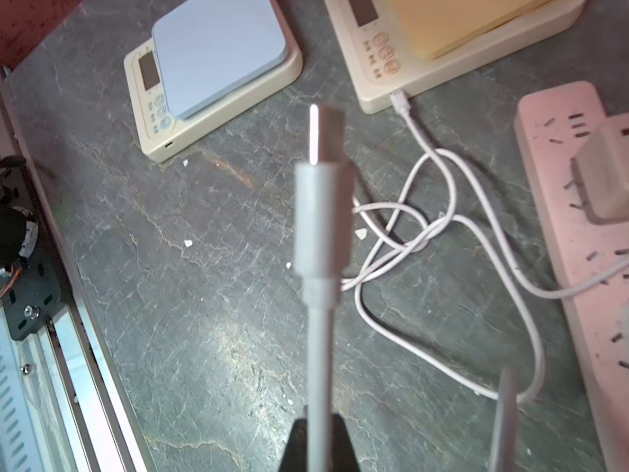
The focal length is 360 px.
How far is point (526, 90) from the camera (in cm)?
26.9
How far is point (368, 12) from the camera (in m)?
0.31
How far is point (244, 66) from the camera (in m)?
0.32
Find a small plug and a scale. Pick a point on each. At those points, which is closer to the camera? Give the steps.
Small plug: pixel (619, 192), depth ≈ 17.4 cm
Scale: pixel (221, 53), depth ≈ 33.4 cm
Comparison: 17.4 < 33.4
Closer to the camera: small plug
